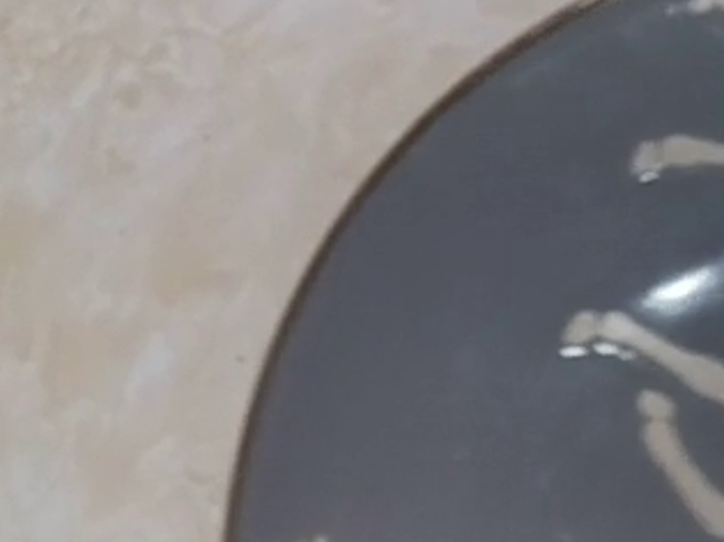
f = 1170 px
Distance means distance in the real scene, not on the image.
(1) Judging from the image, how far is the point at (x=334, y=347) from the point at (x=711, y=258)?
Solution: about 7.0 cm
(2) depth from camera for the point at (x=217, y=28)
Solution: about 28.2 cm
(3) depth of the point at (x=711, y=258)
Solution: about 19.3 cm
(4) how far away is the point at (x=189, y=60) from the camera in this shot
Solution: about 28.5 cm
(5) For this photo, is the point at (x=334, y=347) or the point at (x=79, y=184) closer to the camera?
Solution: the point at (x=334, y=347)
